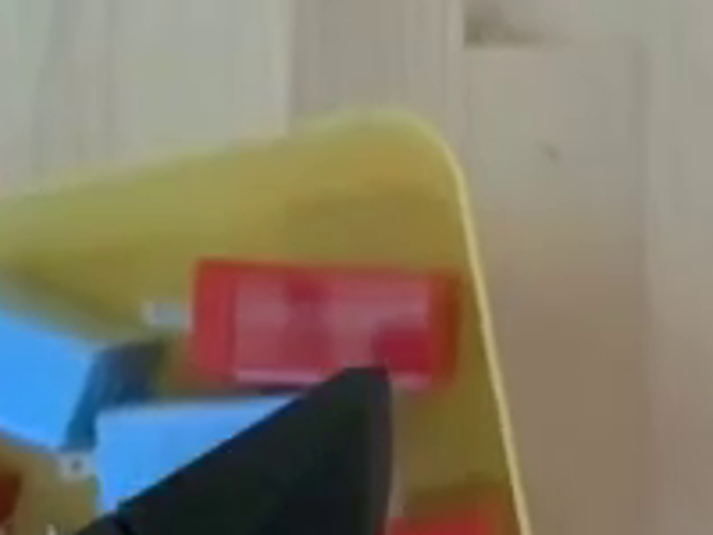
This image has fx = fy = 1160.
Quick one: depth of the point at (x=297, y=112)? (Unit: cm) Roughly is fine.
About 31 centimeters
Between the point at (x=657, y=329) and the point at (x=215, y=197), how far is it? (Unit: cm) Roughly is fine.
About 12 centimeters
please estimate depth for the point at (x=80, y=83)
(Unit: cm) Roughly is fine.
About 33 centimeters
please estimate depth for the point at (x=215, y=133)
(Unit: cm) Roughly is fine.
About 32 centimeters
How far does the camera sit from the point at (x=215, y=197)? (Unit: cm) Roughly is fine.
About 31 centimeters
